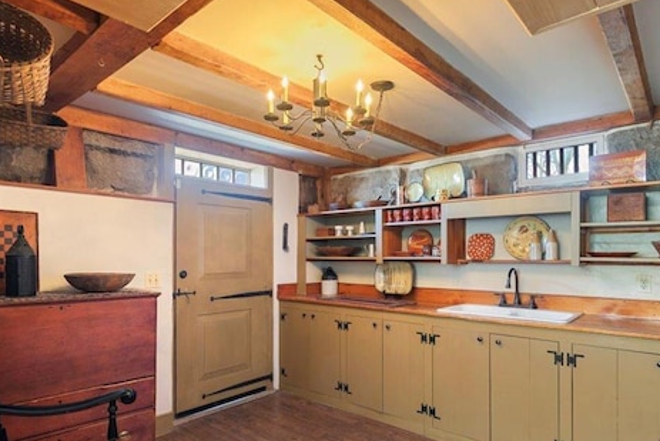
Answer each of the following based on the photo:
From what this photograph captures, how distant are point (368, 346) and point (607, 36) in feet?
8.51

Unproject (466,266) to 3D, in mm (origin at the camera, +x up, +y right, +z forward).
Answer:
(-415, 1209, 3678)

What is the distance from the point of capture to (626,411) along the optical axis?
2309 millimetres

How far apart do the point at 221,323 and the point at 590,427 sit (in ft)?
9.30

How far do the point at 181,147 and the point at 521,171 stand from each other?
2812 mm

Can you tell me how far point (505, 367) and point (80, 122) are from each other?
333 cm

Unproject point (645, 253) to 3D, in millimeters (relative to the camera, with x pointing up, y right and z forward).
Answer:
(-235, 2160, 2898)

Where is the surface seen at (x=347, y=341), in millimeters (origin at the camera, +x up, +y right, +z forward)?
(-1085, 148, 3598)

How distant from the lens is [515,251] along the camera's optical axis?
339cm

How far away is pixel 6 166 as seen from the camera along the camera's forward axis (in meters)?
2.51

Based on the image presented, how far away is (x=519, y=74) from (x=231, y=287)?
9.13 feet

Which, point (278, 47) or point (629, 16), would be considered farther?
point (278, 47)

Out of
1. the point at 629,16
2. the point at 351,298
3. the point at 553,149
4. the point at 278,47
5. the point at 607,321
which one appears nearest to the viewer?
the point at 629,16

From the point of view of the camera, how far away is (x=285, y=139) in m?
3.39

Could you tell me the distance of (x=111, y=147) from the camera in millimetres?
3018

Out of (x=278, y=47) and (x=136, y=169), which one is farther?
(x=136, y=169)

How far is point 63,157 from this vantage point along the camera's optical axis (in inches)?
108

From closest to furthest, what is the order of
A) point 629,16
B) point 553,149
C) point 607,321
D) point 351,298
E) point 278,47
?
point 629,16, point 278,47, point 607,321, point 553,149, point 351,298

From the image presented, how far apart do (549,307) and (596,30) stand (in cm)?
205

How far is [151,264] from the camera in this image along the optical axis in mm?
3183

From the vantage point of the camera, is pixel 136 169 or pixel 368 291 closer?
pixel 136 169

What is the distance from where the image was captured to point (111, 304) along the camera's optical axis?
235 cm

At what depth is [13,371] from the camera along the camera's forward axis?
1956 millimetres
